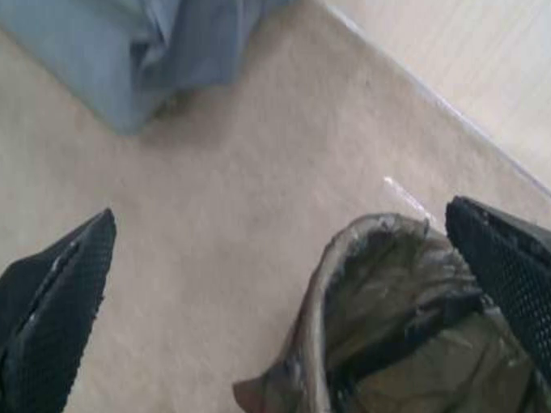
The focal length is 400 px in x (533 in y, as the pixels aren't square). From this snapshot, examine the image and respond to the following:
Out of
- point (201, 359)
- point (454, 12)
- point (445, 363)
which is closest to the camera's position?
point (445, 363)

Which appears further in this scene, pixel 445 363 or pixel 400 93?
pixel 400 93

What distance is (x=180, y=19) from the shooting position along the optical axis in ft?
1.521

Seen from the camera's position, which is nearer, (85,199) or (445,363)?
(445,363)

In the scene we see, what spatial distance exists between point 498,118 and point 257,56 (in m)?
0.751

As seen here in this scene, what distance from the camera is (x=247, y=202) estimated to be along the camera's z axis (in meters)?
0.699

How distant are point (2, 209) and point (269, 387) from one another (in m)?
0.399

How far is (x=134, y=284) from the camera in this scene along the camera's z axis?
1.718ft

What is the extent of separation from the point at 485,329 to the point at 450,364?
0.166 feet

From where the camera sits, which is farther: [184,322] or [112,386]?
[184,322]

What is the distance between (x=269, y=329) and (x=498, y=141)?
38.22 inches

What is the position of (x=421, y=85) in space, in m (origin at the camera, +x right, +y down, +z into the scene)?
(0.438, -0.275, 1.228)

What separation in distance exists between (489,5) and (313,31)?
463 mm

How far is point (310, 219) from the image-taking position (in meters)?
0.748

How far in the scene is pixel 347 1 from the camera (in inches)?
47.11

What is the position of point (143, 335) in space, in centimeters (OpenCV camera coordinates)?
(-16.9, 12.4, 49.7)

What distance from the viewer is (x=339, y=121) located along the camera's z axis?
94.5 cm

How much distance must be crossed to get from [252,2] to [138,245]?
35.8cm

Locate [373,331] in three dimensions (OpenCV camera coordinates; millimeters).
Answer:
(111, 108, 467)

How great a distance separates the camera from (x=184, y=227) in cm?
61.3

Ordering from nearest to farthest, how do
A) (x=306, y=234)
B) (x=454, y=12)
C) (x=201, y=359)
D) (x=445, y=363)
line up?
(x=445, y=363), (x=201, y=359), (x=306, y=234), (x=454, y=12)

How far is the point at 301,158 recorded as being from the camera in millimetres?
819

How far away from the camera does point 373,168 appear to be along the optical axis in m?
0.914
